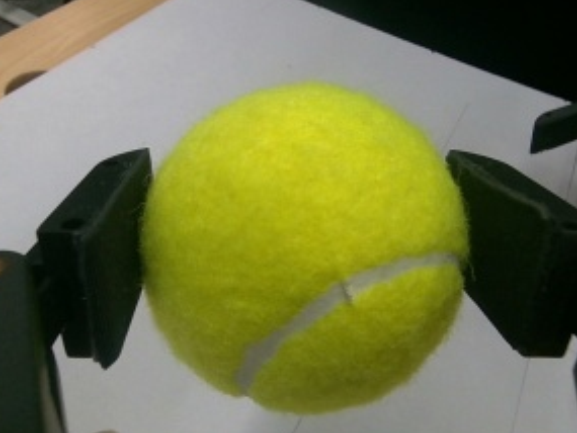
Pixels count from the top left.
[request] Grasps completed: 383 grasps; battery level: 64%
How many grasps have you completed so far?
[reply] I have completed 383 grasps so far.
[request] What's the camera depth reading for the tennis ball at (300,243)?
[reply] 58 millimeters
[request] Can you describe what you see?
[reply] A fuzzy yellow-green tennis ball with a pale seam sits between the two black fingers of my gripper, above a white surface with a bit of wood at its edge.
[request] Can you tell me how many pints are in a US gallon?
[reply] 8 pints
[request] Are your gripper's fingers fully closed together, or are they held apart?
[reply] Held apart
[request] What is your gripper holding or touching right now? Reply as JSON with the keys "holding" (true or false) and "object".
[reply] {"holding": true, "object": "tennis ball"}
